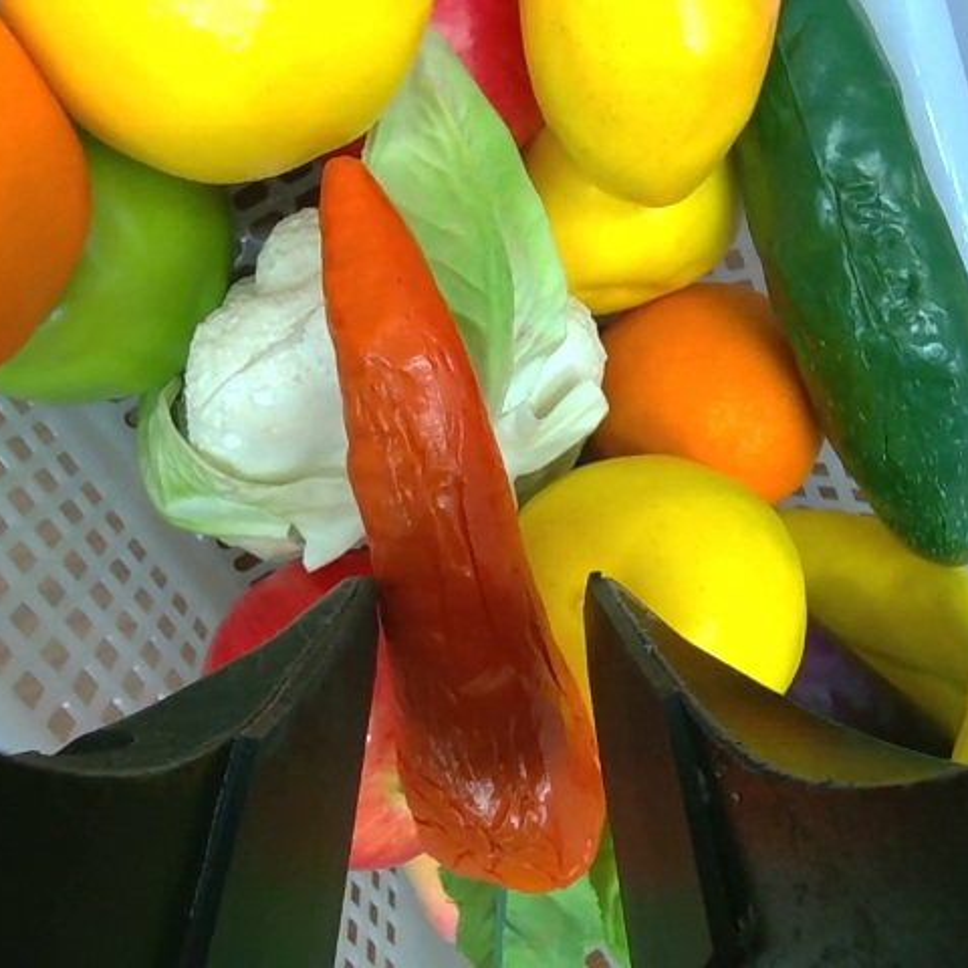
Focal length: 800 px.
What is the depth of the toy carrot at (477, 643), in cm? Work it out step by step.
Physical span ≈ 12.5 cm
Endpoints: (408, 230), (519, 888)
Span in the image = sqrt((519 - 408)^2 + (888 - 230)^2) = 667 px
Distance = focal length * physical span / span in the image = 800 * 12.5 / 667 = 15.0 cm
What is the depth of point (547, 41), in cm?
14.6
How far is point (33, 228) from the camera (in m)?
0.126
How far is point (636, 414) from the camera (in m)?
0.227
